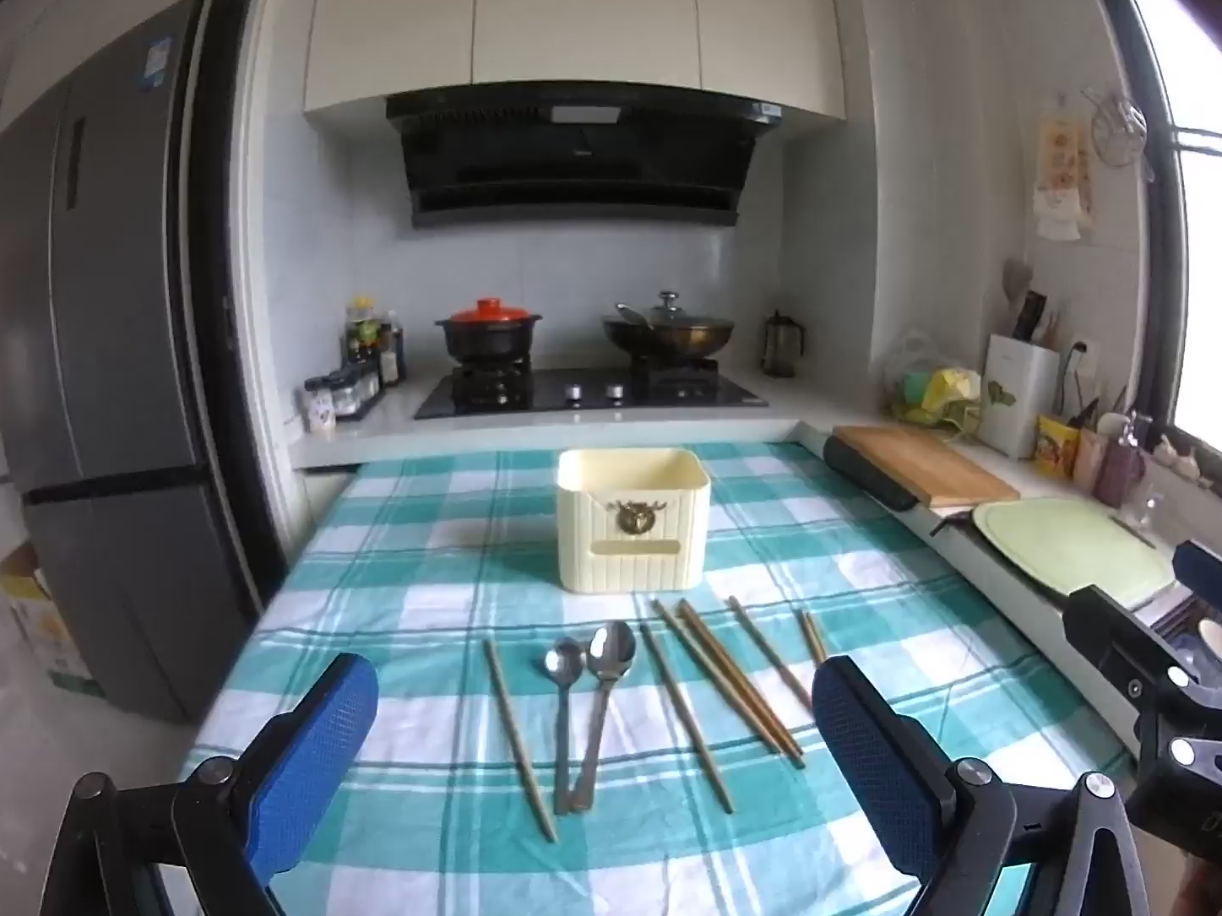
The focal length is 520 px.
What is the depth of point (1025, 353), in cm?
74.9
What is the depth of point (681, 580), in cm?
57.3
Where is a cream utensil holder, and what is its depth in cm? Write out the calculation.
Position in the image: (631, 506)
Endpoints: (557, 520), (708, 520)
Size in the image = 708 - 557 = 151 px
True size ≈ 15.9 cm
Distance from the camera = focal length × true size / size in the image = 520 × 15.9 / 151 = 54.8 cm
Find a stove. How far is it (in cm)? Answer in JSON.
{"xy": [509, 387], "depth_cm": 115.3}
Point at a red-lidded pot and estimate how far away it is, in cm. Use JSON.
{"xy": [486, 334], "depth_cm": 108.9}
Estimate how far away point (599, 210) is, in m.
1.215
